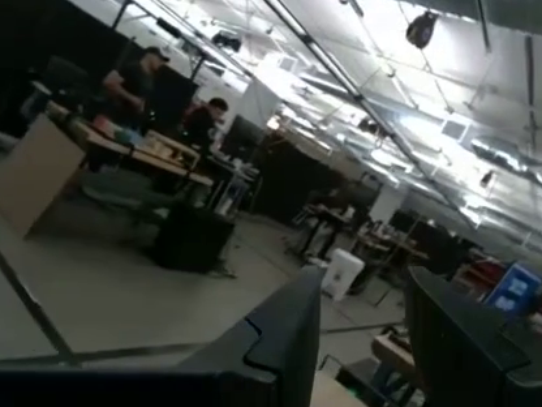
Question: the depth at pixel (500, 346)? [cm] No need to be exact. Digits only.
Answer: 6

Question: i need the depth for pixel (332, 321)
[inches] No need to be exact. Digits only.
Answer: 177

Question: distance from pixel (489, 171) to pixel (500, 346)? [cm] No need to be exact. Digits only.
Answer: 555

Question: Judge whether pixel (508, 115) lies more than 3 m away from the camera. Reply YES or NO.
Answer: YES.

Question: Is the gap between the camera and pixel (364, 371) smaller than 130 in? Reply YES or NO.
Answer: YES.

